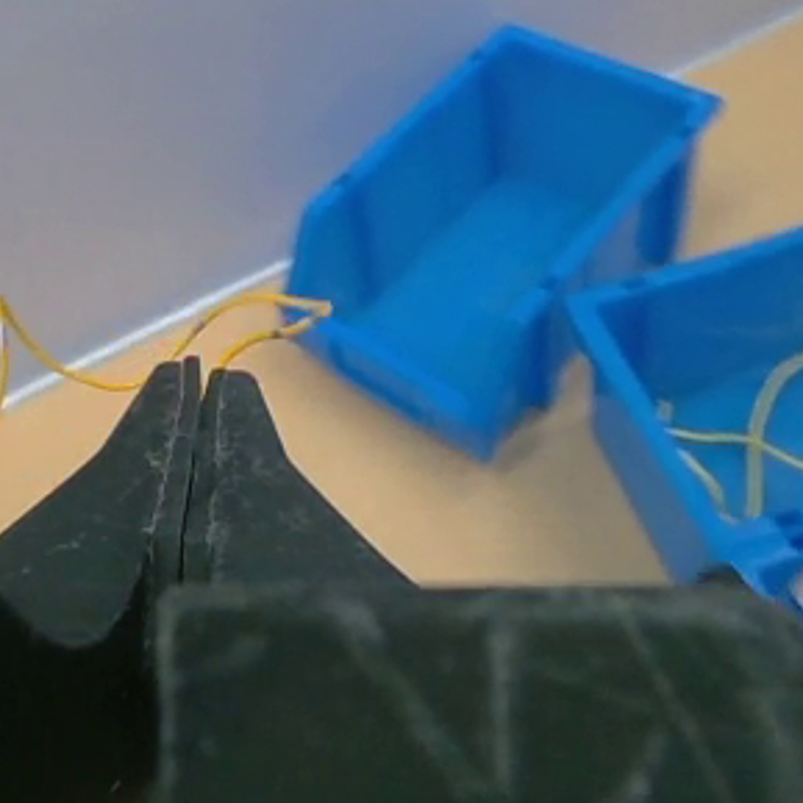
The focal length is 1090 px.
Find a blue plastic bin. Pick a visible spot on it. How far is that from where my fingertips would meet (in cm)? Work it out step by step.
Where the fingertips would meet: pixel (207, 384), depth ≈ 14.9 cm
Blue plastic bin: pixel (534, 179), depth ≈ 75.2 cm
Forward = object depth − fingertip depth = 75.2 − 14.9 = 60.3 cm
Right of the fingertips ≈ 20.3 cm
Down from the fingertips ≈ -7.6 cm
Distance = √(forward² + right² + down²) = √(60.3² + 20.3² + (-7.6)²) = 64.1 cm
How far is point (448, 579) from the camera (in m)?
0.580
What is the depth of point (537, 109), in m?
0.714
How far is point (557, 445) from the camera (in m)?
0.620
